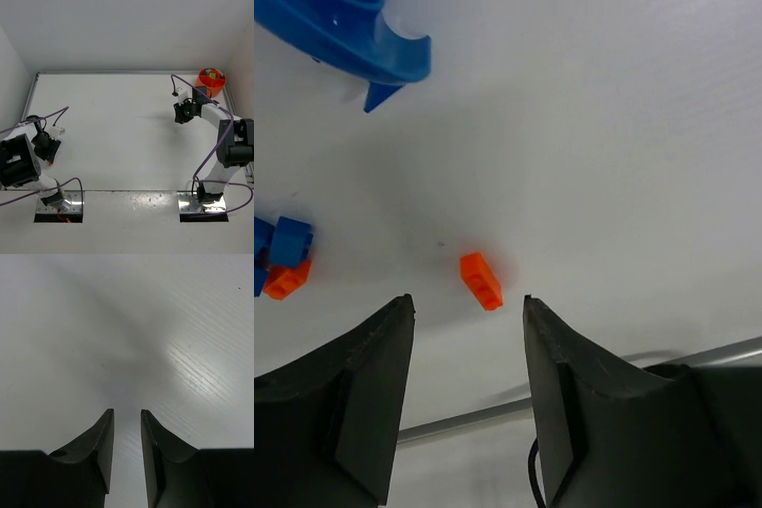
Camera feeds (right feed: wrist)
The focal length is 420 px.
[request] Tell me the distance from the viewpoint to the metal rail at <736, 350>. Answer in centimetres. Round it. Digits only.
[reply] 23
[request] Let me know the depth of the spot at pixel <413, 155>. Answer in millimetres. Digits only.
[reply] 120
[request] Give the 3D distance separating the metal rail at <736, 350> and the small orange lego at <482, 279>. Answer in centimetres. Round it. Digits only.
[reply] 16
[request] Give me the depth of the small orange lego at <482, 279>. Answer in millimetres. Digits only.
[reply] 153
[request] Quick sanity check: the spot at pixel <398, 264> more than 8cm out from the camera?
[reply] Yes
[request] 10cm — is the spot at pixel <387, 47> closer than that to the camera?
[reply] Yes
